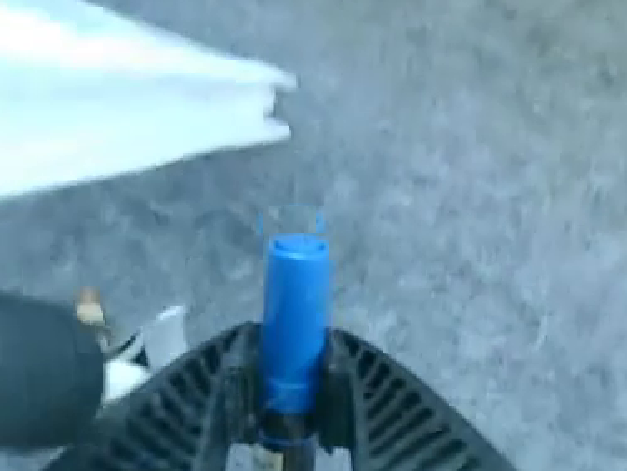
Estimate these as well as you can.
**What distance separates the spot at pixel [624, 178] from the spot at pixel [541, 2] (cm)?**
As the crow flies, the spot at pixel [624, 178] to the spot at pixel [541, 2] is 6.8 centimetres.

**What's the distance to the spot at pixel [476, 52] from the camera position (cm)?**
Relative to the camera, the spot at pixel [476, 52] sits at a depth of 25.0 centimetres.

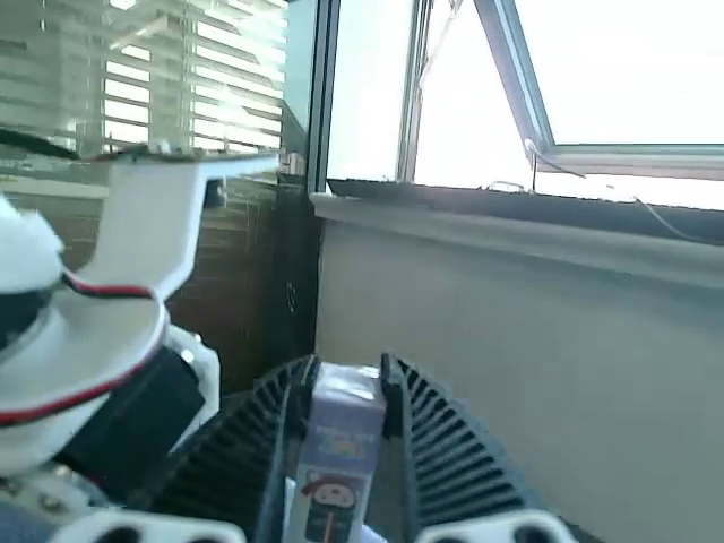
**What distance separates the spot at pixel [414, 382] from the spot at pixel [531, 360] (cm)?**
As the crow flies, the spot at pixel [414, 382] to the spot at pixel [531, 360] is 42.0 centimetres.

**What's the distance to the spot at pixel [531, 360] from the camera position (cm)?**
Relative to the camera, the spot at pixel [531, 360] sits at a depth of 50.7 centimetres.

